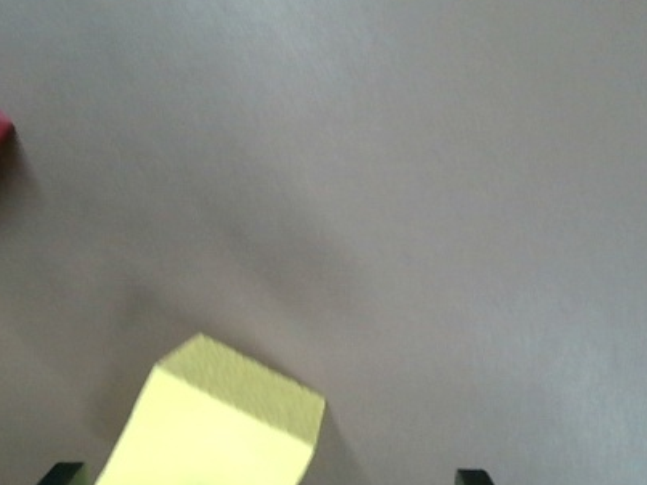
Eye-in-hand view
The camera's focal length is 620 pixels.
**Question:** For this image, determine the depth of the surface at <307, 280>.
a: 25.6cm
b: 72.8cm
c: 36.3cm
d: 51.4cm
**Answer:** a

**Question:** The surface at <476, 2> vs the surface at <278, 477>, which is nearer the lens?
a: the surface at <278, 477>
b: the surface at <476, 2>
**Answer:** a

**Question:** Give the 3D distance separating the surface at <476, 2> and the surface at <581, 111>.
a: 10.9cm
b: 5.9cm
**Answer:** b

